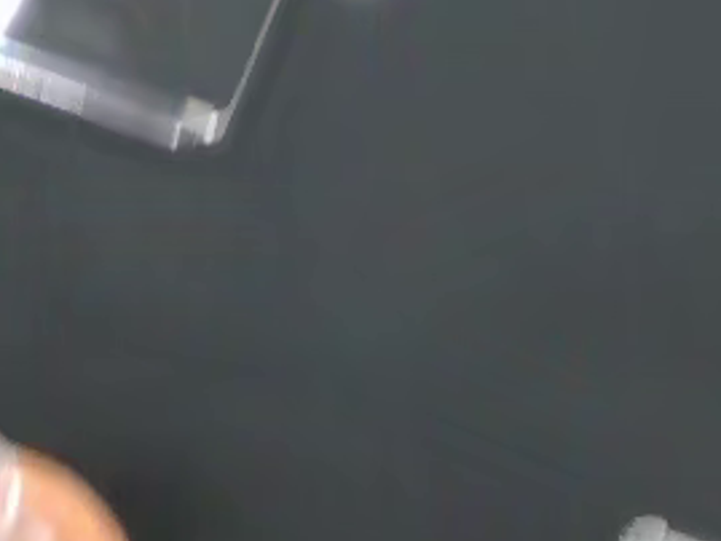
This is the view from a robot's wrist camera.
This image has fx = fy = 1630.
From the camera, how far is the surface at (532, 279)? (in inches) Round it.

Roughly 18 inches

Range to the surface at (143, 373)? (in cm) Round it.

Roughly 42 centimeters

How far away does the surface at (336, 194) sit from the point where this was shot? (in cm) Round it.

Roughly 46 centimeters

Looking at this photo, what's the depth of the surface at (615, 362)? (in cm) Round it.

Roughly 45 centimeters

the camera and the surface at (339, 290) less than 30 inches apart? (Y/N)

Y

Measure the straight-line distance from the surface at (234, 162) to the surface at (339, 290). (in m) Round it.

Roughly 0.05 meters

